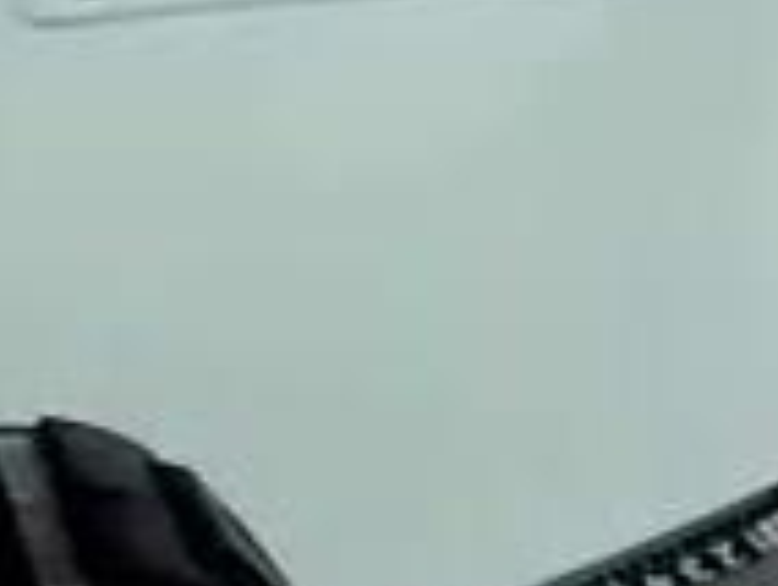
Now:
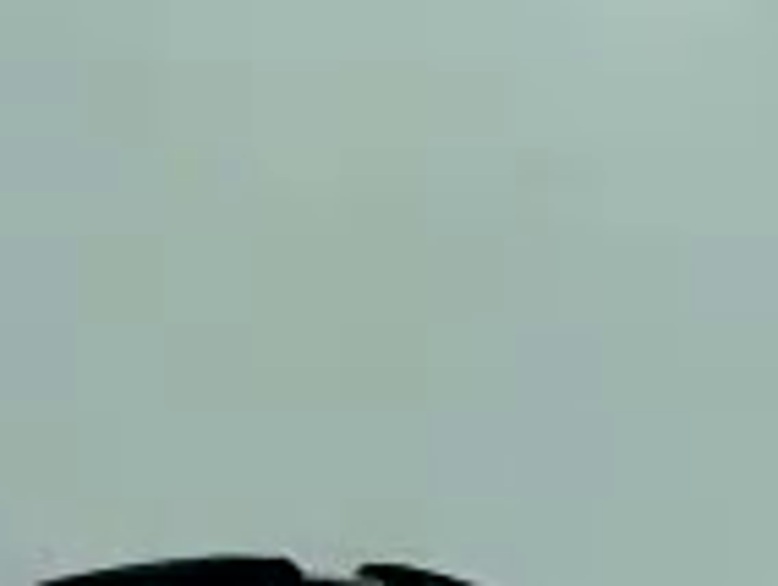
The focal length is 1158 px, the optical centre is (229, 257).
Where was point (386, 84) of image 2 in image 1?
[108, 172]
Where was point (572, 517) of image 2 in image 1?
[297, 458]
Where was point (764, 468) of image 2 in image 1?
[462, 392]
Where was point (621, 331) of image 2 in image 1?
[324, 316]
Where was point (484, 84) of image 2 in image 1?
[191, 154]
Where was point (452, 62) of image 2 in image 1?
[162, 143]
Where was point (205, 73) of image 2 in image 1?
out of view
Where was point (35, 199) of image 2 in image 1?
out of view
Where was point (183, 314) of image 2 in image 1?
out of view
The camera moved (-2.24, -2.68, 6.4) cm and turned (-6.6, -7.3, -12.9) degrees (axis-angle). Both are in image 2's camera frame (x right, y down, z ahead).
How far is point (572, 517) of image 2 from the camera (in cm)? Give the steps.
Same point in image 1: (297, 458)
Lens distortion: too large to triangulate
Depth by eye ≈ 21.2 cm
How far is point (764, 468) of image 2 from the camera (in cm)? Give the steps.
Same point in image 1: (462, 392)
Lens distortion: too large to triangulate
Depth by eye ≈ 22.7 cm
